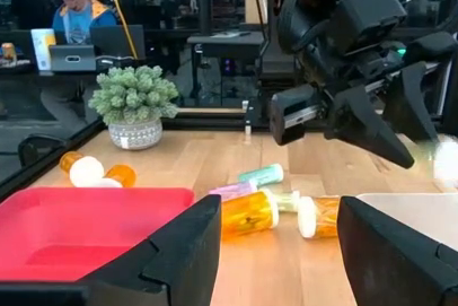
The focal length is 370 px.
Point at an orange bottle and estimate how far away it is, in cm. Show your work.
Location: (249, 212)
Edges: (244, 196), (252, 232)
Size in the image = √((252 − 244)² + (232 − 196)²) = 37 px
True size ≈ 4.0 cm
Depth = focal length × true size / size in the image = 370 × 4.0 / 37 = 40.0 cm
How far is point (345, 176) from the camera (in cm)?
56.5
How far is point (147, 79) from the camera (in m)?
0.625
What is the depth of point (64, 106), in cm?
217.3
